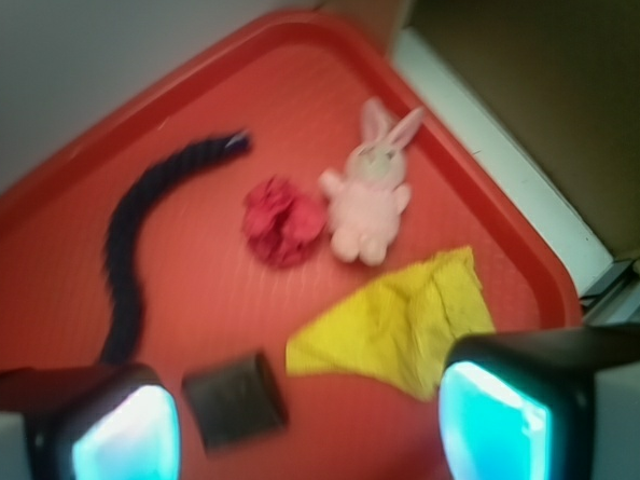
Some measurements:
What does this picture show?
A robot gripper is held over a red tray with a few small objects on it, including a plush toy and a piece of cloth.
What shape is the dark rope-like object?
A long, curved arc
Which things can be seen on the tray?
A pink plush bunny, a red ruffled ball, a dark rope-like piece, a yellow cloth and a dark block are on the tray.
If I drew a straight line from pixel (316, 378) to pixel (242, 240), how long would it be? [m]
~0.093 m
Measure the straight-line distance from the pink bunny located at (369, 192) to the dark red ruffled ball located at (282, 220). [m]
~0.049 m
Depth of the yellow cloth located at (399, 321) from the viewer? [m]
~0.193 m
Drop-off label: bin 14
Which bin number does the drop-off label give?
The drop-off label gives bin 14.
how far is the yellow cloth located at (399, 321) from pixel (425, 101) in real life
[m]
~0.136 m
